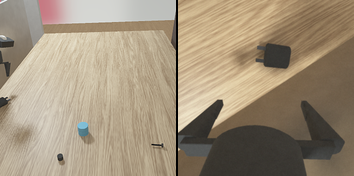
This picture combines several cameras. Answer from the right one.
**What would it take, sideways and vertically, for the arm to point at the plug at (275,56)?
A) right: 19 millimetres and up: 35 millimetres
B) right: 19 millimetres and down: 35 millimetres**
A

